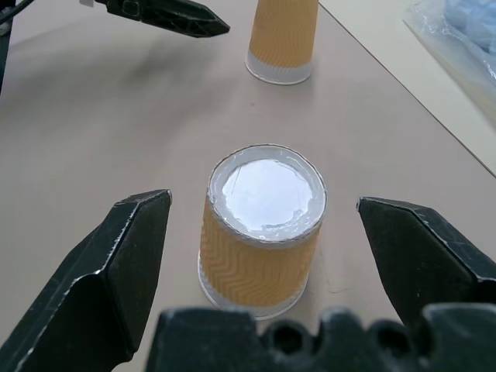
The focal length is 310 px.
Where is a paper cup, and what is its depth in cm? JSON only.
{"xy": [283, 34], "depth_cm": 29.1}
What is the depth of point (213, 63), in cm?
35.1
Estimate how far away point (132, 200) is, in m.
0.08
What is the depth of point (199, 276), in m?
0.20
